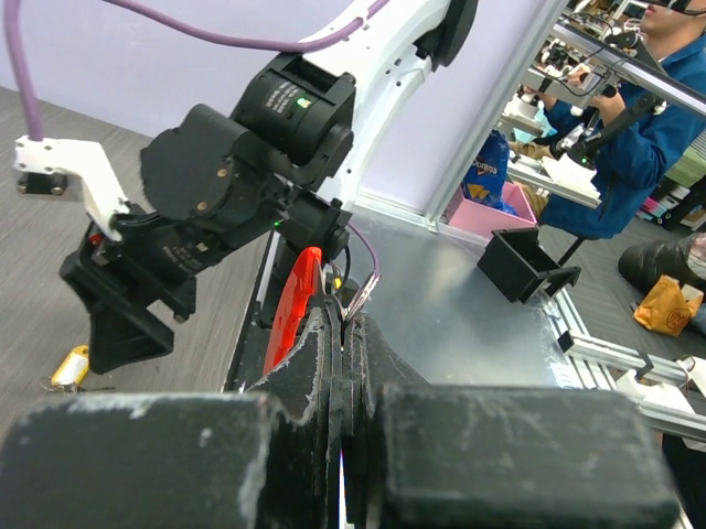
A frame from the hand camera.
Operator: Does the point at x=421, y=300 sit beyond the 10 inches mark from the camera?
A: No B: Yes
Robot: B
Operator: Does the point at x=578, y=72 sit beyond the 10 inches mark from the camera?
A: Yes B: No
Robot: A
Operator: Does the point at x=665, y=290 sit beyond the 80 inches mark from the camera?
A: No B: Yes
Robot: B
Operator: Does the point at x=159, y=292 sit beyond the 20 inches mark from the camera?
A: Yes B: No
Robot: B
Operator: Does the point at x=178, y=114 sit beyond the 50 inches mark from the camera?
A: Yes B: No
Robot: B
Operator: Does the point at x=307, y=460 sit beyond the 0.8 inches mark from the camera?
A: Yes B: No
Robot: A
